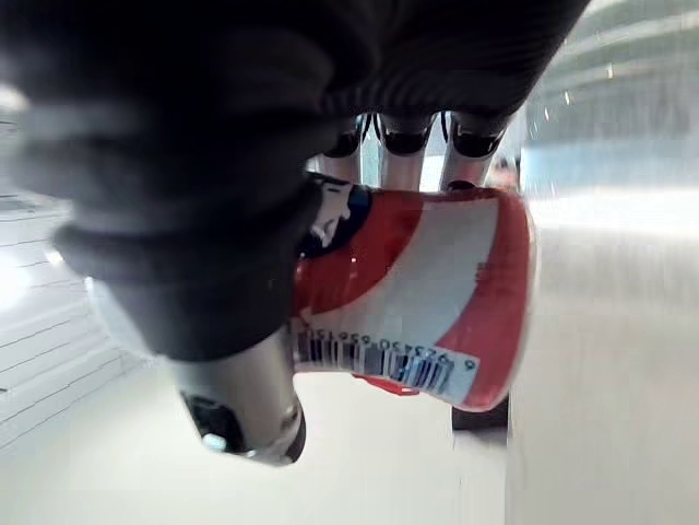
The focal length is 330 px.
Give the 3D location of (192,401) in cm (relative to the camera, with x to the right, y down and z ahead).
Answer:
(-3.2, 2.7, 7.1)

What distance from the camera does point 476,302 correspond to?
86mm

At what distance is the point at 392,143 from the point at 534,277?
77mm

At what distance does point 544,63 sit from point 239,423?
103mm

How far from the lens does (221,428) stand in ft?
0.244

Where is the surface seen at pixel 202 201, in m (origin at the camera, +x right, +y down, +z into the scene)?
(-0.021, -0.011, 0.050)

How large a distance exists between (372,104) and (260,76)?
0.034m

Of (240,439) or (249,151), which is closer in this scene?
(249,151)

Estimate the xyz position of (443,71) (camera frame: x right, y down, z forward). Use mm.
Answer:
(21, -42, 68)

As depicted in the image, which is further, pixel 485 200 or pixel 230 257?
pixel 485 200

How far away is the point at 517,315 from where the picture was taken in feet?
0.281

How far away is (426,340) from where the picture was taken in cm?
8.7

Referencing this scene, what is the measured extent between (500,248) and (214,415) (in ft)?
0.264

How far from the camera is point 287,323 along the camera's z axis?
7.2cm

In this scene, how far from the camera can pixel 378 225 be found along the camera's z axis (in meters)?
0.091

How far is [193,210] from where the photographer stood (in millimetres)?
50

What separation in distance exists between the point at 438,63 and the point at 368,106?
0.62 inches

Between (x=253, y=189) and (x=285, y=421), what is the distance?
5.7cm

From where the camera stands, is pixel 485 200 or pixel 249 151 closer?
pixel 249 151

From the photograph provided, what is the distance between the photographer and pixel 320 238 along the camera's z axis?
9.2 cm

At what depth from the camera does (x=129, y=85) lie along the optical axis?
4.1 centimetres
